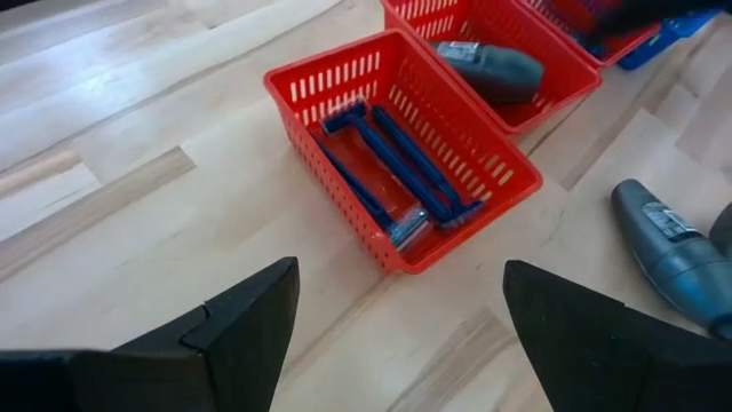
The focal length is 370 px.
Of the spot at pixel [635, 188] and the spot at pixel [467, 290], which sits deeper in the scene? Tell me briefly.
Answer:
Farther: the spot at pixel [635, 188]
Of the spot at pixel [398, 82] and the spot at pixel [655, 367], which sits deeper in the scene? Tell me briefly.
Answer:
Farther: the spot at pixel [398, 82]
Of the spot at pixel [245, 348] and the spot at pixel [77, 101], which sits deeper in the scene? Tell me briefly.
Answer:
Farther: the spot at pixel [77, 101]
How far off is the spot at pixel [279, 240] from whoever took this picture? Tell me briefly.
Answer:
That's 9.9 inches.
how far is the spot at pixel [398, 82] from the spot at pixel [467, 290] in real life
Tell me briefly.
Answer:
Approximately 6.8 inches.
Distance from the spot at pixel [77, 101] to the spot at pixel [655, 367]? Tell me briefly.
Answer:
I get 13.7 inches.
